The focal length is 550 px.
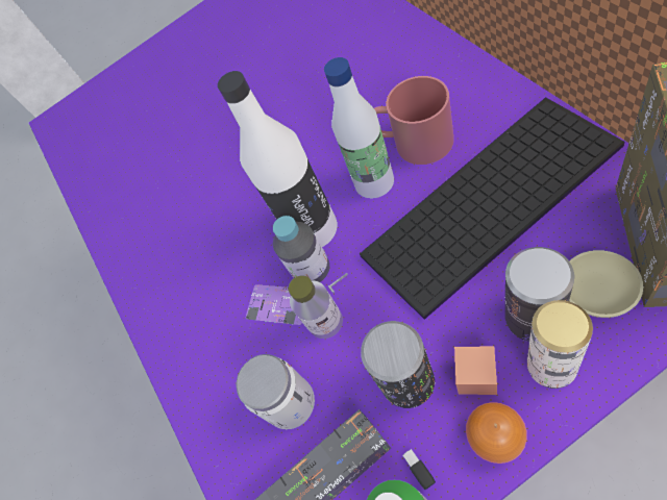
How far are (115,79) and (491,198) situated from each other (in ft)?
2.685

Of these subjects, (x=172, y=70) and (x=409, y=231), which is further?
(x=172, y=70)

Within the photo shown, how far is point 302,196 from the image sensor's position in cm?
70.3

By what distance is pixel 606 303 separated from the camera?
66.3 centimetres

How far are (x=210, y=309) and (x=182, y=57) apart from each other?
58.1 centimetres

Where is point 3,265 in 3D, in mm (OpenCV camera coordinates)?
(-1258, 57, 2058)

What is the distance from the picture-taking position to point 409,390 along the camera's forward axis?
1.959 ft

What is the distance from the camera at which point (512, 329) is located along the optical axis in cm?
66.6

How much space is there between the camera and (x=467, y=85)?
2.891ft

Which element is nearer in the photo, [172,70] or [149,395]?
[172,70]

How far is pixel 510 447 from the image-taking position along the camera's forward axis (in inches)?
22.54

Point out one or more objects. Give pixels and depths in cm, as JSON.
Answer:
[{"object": "bottle", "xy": [357, 132], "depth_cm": 70.2}, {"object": "block", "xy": [475, 371], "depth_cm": 62.4}]

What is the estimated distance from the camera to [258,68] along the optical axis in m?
1.032

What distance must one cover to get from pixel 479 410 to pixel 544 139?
1.298 ft

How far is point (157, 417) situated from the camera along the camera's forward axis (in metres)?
1.593

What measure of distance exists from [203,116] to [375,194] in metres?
0.393

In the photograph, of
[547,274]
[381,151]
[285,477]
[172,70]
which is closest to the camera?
[547,274]

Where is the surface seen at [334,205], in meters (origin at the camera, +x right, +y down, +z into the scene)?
(0.000, -0.067, 0.836)
